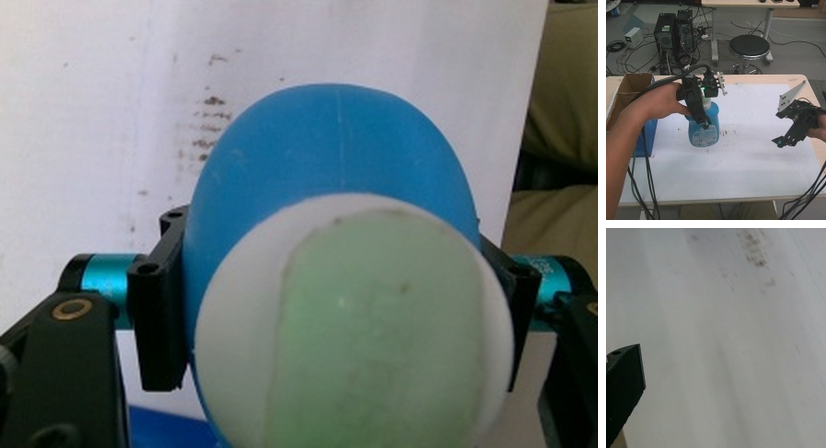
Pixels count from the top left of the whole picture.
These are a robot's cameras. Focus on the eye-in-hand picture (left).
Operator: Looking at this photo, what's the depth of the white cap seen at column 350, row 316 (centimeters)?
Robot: I'd say 6.0cm.
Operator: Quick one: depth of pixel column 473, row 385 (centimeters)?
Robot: Maybe 6.3cm.
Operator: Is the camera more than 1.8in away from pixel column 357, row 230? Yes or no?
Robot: yes
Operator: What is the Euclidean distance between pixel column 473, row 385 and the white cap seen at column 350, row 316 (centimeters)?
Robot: Somewhere around 2.2cm.
